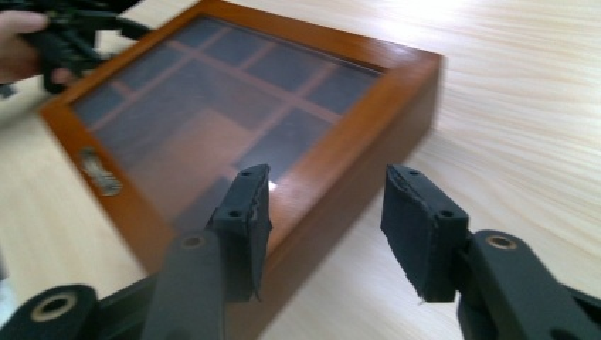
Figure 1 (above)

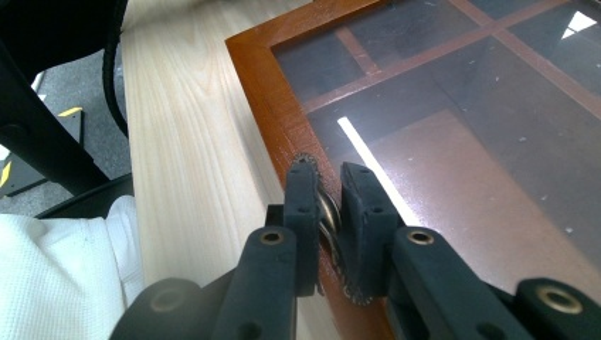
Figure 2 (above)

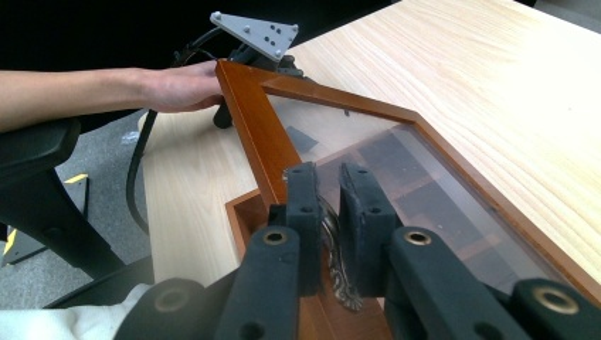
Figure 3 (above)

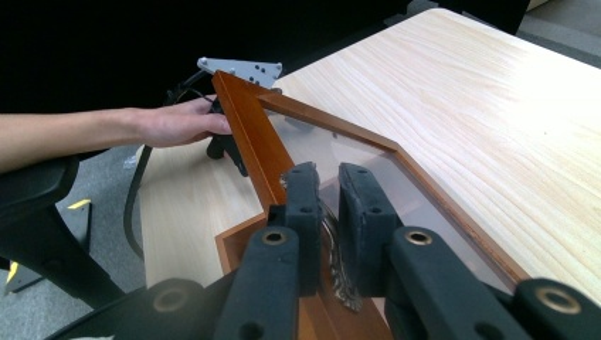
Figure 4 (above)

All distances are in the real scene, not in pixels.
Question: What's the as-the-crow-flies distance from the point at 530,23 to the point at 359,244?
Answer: 201.1 centimeters

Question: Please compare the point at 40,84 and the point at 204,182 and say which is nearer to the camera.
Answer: the point at 204,182

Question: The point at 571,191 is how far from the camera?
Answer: 29.5 centimeters

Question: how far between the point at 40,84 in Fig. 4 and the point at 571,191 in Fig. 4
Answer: 107.2 centimeters

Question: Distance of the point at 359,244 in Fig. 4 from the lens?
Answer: 8.0 centimeters

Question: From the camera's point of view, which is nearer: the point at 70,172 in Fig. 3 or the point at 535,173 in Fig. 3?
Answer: the point at 535,173 in Fig. 3

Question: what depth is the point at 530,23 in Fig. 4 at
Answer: 154.4 centimeters

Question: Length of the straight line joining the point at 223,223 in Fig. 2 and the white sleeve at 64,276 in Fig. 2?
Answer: 15.8 centimeters

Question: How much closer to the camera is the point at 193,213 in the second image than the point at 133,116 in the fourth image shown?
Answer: 15.3 centimeters

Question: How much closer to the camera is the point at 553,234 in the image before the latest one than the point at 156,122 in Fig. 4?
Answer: 9.0 centimeters

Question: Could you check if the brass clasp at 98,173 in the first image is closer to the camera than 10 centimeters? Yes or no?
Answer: no

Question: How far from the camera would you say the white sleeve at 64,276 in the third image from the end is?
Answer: 24.5 centimeters

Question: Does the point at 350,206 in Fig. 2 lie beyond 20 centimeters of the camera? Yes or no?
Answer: no

